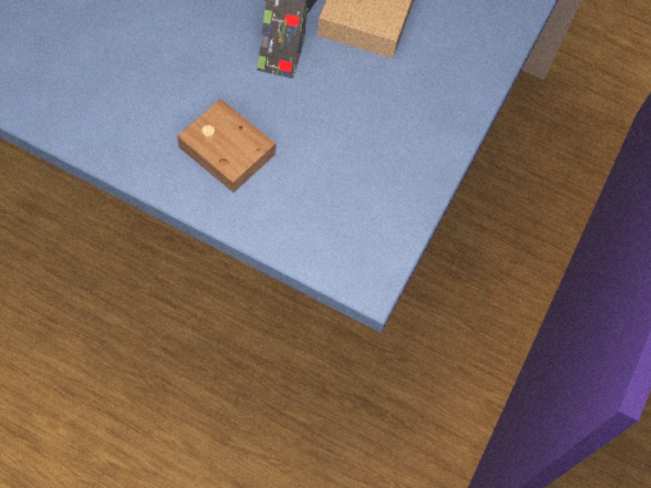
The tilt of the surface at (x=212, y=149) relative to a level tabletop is 0°.
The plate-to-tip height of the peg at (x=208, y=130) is 0.012 meters.
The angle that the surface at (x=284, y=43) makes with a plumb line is 29°.
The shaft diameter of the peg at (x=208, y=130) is 0.014 meters.
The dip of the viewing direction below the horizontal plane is 64°.
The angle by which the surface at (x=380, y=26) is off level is 0°.
